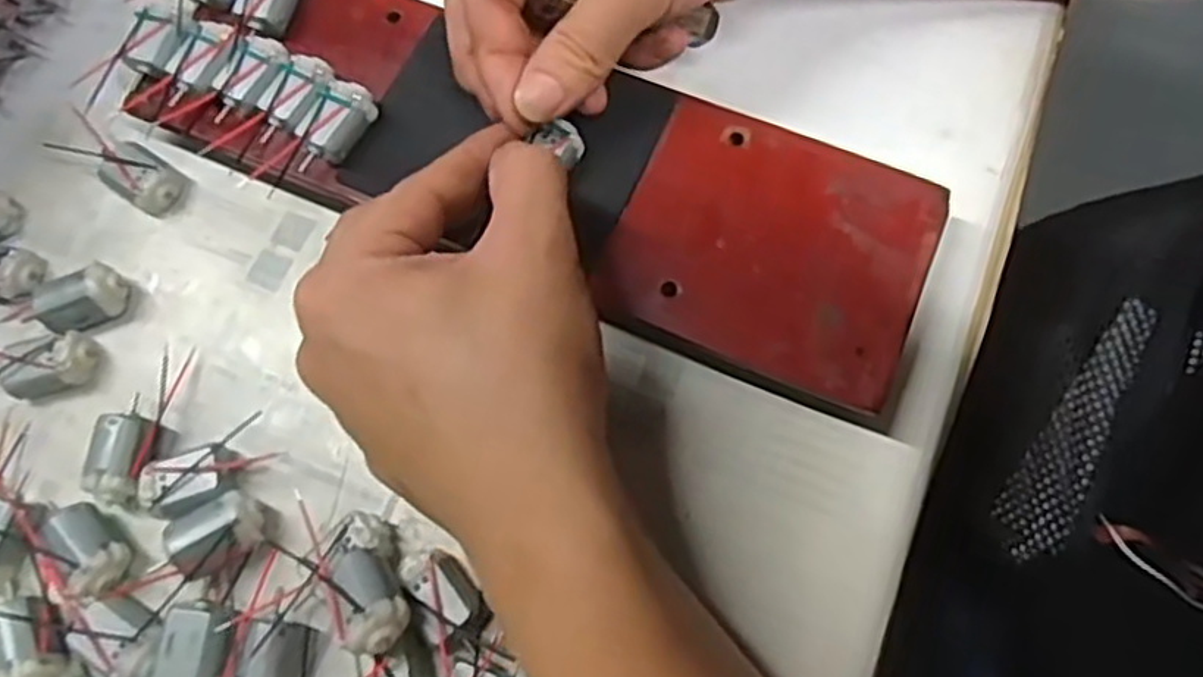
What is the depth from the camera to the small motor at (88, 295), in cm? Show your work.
Edges: (33, 319), (129, 281)
Real size parallel to the image plane: about 3.7 cm
Size in pixels = sqrt((129 - 33)^2 + (319 - 281)^2) = 103 px
Focal length: about 910 px
Depth = focal length * real size / size in pixels = 910 * 3.7 / 103 = 32.7 cm
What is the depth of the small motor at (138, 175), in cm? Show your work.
Edges: (103, 148), (183, 206)
Real size parallel to the image plane: about 3.8 cm
Size in pixels = sqrt((183 - 103)^2 + (206 - 148)^2) = 99 px
Depth = focal length * real size / size in pixels = 910 * 3.8 / 99 = 34.9 cm
